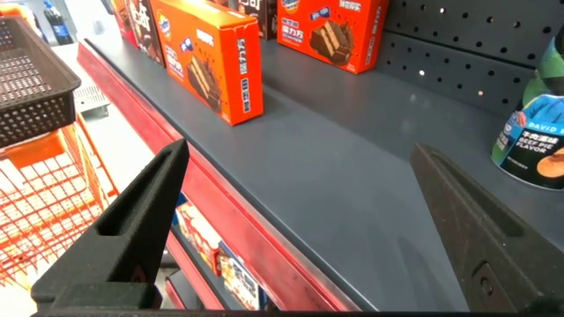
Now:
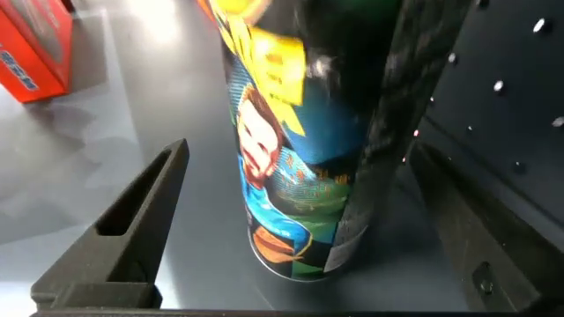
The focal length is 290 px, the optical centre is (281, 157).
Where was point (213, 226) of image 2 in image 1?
[447, 157]
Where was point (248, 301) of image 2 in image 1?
[506, 184]
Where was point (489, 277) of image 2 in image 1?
on the gripper
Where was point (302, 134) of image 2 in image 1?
out of view
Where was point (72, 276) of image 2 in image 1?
on the gripper
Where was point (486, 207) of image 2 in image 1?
on the gripper
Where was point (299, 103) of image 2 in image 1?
out of view
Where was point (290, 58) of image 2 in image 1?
out of view
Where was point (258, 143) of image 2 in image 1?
out of view
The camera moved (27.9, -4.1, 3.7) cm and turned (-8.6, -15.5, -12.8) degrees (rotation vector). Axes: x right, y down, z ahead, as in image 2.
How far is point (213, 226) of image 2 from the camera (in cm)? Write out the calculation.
In image 1: (447, 157)
Lens distortion: small
Corrected for the turn = (447, 157) rotated by (8.6, 15.5, 12.8) degrees = (574, 164)
Disparity in x = 574 − 213 = 361 px
Pixels from centre = 574 − 281 = 293 px
Depth = (focal length × move right − pixels from centre × move ahead) / disparity = (290 × 27.9 − 293 × 3.7) / 361 = (8091 − 1084.1) / 361 = 7006.9 / 361 = 19.4 cm
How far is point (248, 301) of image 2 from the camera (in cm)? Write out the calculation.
In image 1: (506, 184)
Lens distortion: small
Corrected for the turn = (506, 184) rotated by (8.6, 15.5, 12.8) degrees = (651, 216)
Disparity in x = 651 − 248 = 403 px
Pixels from centre = 651 − 281 = 370 px
Depth = (focal length × move right − pixels from centre × move ahead) / disparity = (290 × 27.9 − 370 × 3.7) / 403 = (8091 − 1369) / 403 = 6722 / 403 = 16.7 cm
